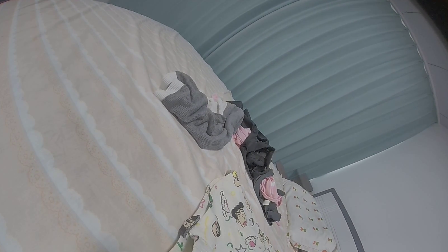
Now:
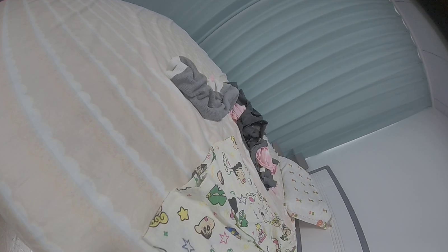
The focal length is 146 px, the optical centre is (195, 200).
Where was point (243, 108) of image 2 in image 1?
[248, 131]
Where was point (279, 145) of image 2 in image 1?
[283, 165]
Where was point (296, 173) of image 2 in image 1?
[300, 198]
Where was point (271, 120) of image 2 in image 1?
[276, 141]
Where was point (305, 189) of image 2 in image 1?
[309, 216]
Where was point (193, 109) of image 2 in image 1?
[188, 137]
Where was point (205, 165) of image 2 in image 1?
[197, 217]
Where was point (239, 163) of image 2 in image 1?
[240, 203]
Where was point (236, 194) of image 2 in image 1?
[234, 245]
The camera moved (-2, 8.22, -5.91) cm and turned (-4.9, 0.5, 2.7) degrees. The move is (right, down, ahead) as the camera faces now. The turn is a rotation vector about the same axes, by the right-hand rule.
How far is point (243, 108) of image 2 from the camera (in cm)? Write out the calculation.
Same point in image 1: (248, 131)
Lens distortion: too large to triangulate
Estimated depth ≈ 57.2 cm
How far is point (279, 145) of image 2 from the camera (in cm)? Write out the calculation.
Same point in image 1: (283, 165)
Lens distortion: too large to triangulate
Estimated depth ≈ 154.7 cm
